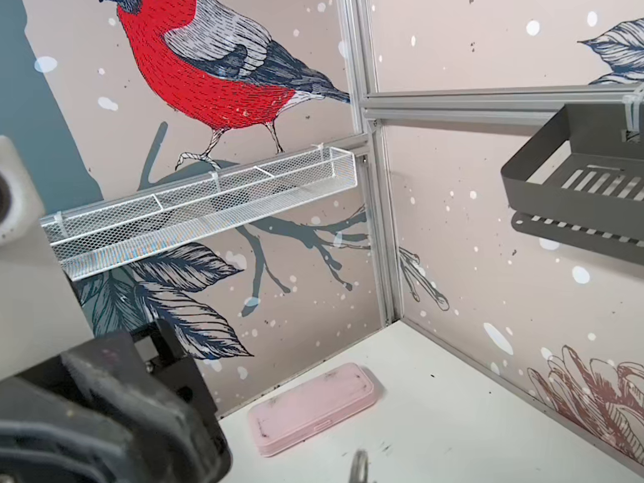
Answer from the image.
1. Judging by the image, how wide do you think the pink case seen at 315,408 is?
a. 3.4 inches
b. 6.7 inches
a. 3.4 inches
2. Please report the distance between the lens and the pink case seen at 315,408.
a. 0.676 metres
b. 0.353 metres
a. 0.676 metres
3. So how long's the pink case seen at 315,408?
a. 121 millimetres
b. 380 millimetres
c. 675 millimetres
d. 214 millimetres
d. 214 millimetres
